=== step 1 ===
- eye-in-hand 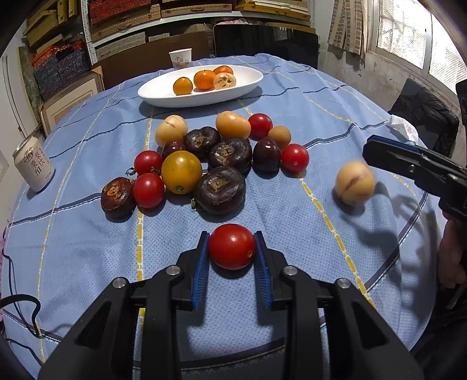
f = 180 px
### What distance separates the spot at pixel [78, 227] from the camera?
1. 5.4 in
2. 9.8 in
1

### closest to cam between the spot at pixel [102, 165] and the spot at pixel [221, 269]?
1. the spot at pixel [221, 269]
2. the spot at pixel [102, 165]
1

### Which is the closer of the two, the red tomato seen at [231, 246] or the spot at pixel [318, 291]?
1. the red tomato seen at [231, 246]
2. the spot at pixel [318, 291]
2

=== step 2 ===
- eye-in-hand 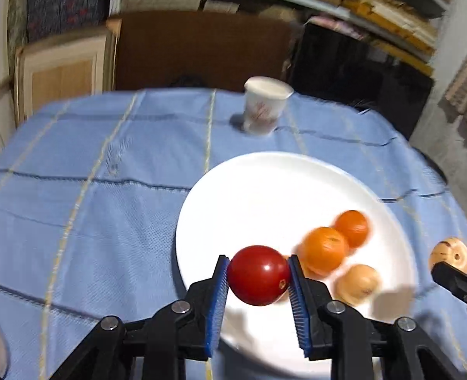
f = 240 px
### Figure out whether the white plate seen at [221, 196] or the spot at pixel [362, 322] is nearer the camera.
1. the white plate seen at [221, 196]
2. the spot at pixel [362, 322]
2

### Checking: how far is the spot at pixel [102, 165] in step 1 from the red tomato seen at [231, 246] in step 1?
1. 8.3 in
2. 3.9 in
1

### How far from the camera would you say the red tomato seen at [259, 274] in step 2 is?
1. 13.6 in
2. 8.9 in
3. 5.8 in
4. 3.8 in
4

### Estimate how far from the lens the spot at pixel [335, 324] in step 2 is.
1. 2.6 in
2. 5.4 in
1

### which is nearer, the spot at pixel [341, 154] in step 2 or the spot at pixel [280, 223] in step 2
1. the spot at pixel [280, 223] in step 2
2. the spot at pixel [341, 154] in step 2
1

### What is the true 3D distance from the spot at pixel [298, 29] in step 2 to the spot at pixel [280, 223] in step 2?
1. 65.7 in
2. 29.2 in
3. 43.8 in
3

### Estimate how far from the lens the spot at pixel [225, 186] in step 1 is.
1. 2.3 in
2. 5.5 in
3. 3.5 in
2

